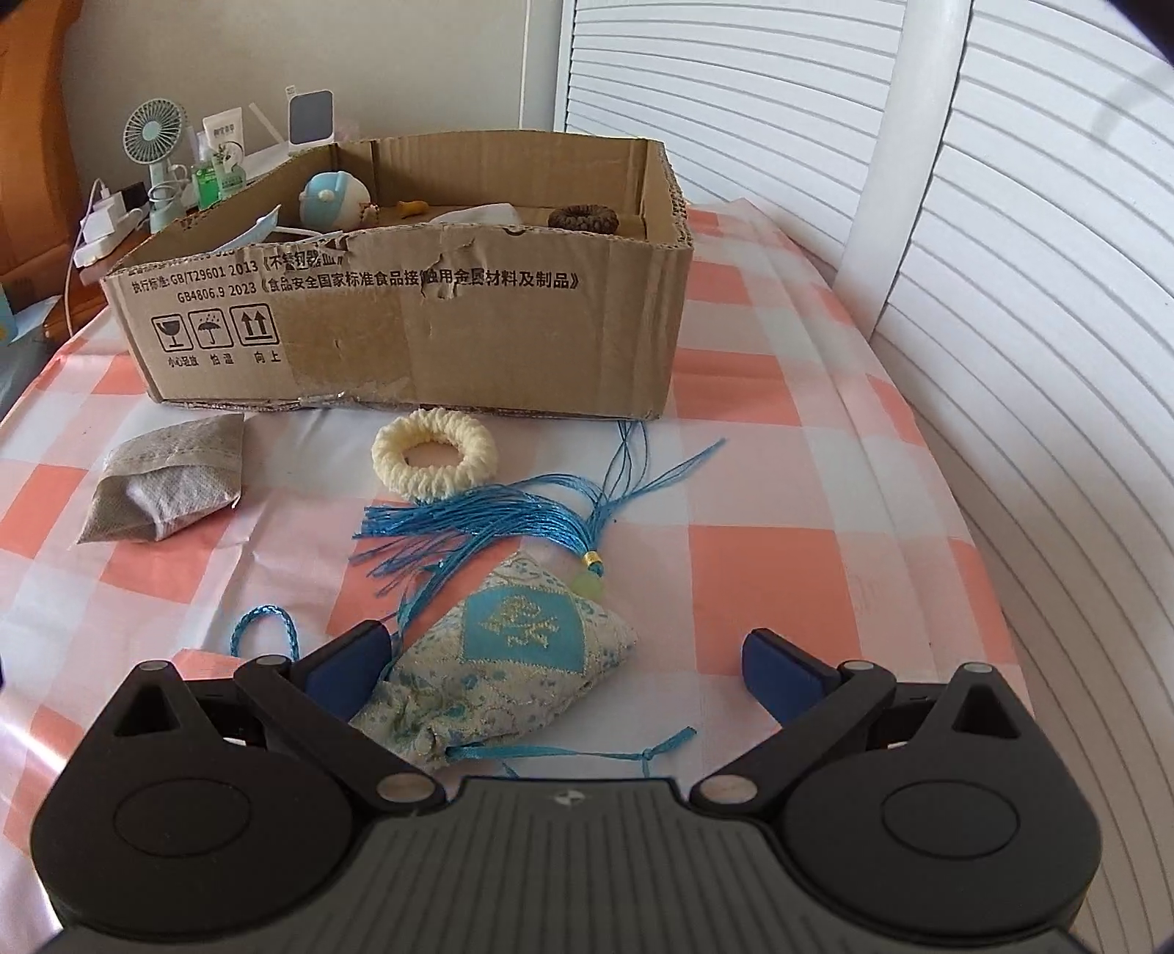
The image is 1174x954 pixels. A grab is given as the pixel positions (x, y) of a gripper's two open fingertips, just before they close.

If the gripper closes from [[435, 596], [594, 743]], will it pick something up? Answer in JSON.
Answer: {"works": true}

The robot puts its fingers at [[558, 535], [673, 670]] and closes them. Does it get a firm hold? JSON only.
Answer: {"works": false, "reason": "slips"}

